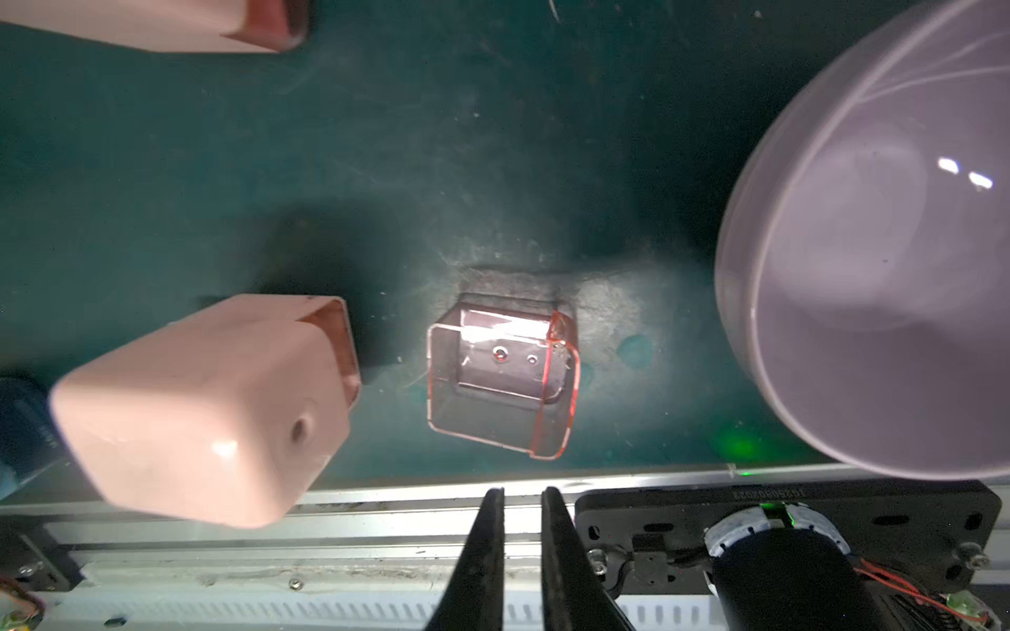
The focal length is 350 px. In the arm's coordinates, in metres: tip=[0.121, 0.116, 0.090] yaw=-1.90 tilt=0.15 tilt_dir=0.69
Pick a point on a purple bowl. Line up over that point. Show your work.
Purple bowl: pixel (875, 262)
Going straight down, the gripper lands at: (533, 355)
Gap right in the image: about 0.128 m
Gap up in the image: about 0.050 m
Image right, in the arm's axes = (cos(yaw), sin(yaw)) = (cos(-1.90), sin(-1.90)) = (-0.323, -0.946)
Image up, in the arm's axes = (-sin(yaw), cos(yaw)) = (0.946, -0.323)
Move = gap right * image right + gap up * image up = 0.128 * (-0.323, -0.946) + 0.050 * (0.946, -0.323) = (0.006, -0.137) m
Goal = tip + move = (0.121, 0.116) + (0.006, -0.137) = (0.127, -0.021) m
Distance to move = sqrt(0.006^2 + (-0.137)^2) = 0.137 m
Lined up before the move (within 0.02 m)? 0.137 >= 0.02, so no
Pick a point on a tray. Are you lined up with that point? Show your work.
Tray: pixel (502, 377)
Going straight down, the gripper lands at: (533, 355)
Gap right in the image: about -0.014 m
Gap up in the image: about -0.013 m
Image right, in the arm's axes = (cos(yaw), sin(yaw)) = (cos(-1.90), sin(-1.90)) = (-0.323, -0.946)
Image up, in the arm's axes = (-sin(yaw), cos(yaw)) = (0.946, -0.323)
Move = gap right * image right + gap up * image up = -0.014 * (-0.323, -0.946) + (-0.013) * (0.946, -0.323) = (-0.008, 0.017) m
Goal = tip + move = (0.121, 0.116) + (-0.008, 0.017) = (0.113, 0.133) m
Distance to move = sqrt((-0.008)^2 + 0.017^2) = 0.019 m
Lined up (within 0.02 m)? 0.019 < 0.02, so yes
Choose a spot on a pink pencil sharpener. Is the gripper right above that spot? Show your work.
Pink pencil sharpener: pixel (208, 404)
Going straight down, the gripper lands at: (533, 355)
Gap right in the image: about -0.093 m
Gap up in the image: about 0.018 m (measured parallel to the ground, though from here the point appears below the landing spot)
Image right, in the arm's axes = (cos(yaw), sin(yaw)) = (cos(-1.90), sin(-1.90)) = (-0.323, -0.946)
Image up, in the arm's axes = (-sin(yaw), cos(yaw)) = (0.946, -0.323)
Move = gap right * image right + gap up * image up = -0.093 * (-0.323, -0.946) + 0.018 * (0.946, -0.323) = (0.047, 0.082) m
Goal = tip + move = (0.121, 0.116) + (0.047, 0.082) = (0.168, 0.198) m
Distance to move = sqrt(0.047^2 + 0.082^2) = 0.095 m
Lined up (within 0.02 m)? 0.095 >= 0.02, so no
